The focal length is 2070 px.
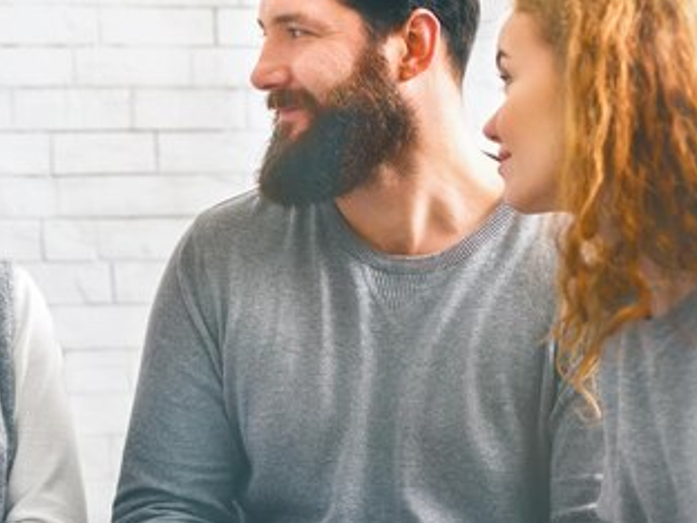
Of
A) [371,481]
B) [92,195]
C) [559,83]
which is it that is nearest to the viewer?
[559,83]

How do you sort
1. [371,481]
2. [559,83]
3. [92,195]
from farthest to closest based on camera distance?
[92,195], [371,481], [559,83]

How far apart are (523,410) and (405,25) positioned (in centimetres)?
54

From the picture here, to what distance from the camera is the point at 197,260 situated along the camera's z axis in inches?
104

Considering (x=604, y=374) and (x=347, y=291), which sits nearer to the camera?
(x=604, y=374)

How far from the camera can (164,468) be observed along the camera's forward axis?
256 centimetres

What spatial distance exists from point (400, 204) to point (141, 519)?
0.51 m

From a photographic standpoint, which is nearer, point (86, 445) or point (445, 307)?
point (445, 307)

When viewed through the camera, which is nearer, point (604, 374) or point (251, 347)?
point (604, 374)

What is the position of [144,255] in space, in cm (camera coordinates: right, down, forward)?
(-35, -1, 358)

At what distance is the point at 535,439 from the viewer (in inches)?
99.8

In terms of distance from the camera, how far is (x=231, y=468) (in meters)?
2.60

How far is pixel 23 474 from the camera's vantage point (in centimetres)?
263

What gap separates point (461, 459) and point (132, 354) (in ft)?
3.90

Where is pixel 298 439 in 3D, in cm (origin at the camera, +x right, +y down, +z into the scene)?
(-6, 22, 253)

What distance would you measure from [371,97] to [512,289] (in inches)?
12.3

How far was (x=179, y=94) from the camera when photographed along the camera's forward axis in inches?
141

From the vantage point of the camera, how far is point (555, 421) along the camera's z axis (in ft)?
8.26

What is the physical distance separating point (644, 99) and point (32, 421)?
3.37 feet

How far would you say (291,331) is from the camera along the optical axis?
8.41 feet

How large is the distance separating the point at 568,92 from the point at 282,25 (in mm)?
704

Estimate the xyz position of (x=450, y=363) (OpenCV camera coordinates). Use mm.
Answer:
(123, 124, 2523)

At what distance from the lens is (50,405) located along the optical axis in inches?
105
